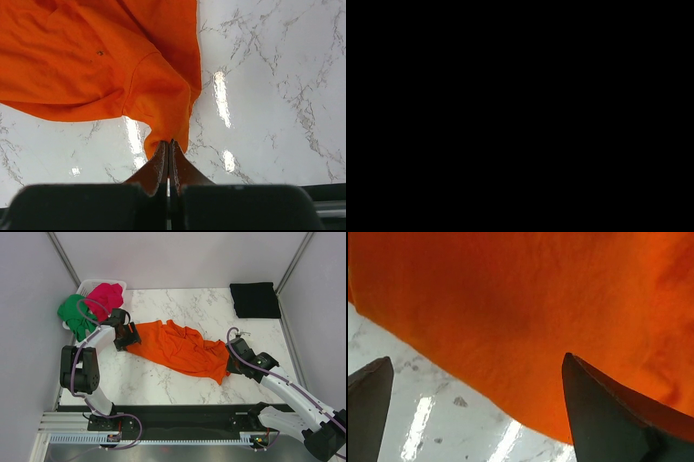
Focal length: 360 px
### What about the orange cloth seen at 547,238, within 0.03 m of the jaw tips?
No

